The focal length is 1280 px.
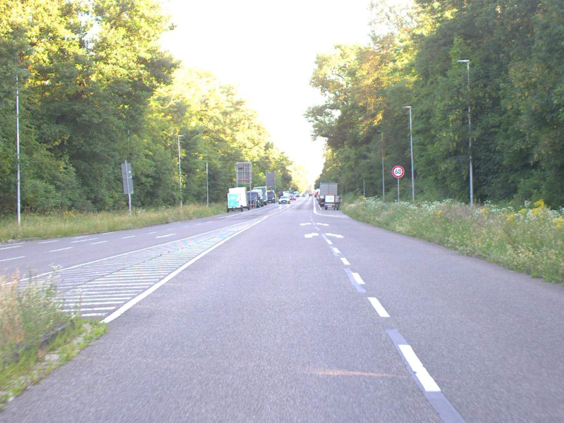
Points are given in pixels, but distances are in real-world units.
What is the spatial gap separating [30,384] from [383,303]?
833 centimetres

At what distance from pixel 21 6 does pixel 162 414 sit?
5293 centimetres

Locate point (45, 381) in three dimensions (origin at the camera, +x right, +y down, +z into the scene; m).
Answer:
(-1.93, 1.37, 10.50)

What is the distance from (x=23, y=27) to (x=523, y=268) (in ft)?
122

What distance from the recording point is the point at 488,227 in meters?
33.0

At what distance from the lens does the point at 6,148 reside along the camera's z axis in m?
66.1

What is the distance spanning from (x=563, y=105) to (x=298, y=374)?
35.6 m

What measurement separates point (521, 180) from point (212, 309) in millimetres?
47185

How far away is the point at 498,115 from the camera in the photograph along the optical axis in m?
66.9

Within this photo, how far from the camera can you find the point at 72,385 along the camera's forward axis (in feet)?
34.0

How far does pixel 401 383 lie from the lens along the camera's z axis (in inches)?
412

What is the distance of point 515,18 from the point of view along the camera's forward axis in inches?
2867

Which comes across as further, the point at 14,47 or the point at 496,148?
the point at 496,148

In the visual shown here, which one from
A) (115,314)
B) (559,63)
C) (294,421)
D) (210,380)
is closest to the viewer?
(294,421)

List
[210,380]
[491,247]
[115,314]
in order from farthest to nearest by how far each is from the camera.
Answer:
[491,247], [115,314], [210,380]

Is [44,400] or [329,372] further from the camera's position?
[329,372]

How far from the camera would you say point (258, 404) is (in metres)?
9.46

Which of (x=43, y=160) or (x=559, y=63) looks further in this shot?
(x=43, y=160)

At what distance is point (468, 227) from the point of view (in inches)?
1505

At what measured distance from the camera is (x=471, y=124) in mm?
67312

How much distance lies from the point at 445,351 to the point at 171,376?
122 inches

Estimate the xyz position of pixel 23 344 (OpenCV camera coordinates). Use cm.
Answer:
(-225, 115, 1122)

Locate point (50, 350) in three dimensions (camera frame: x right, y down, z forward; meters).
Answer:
(-2.19, 1.31, 12.17)
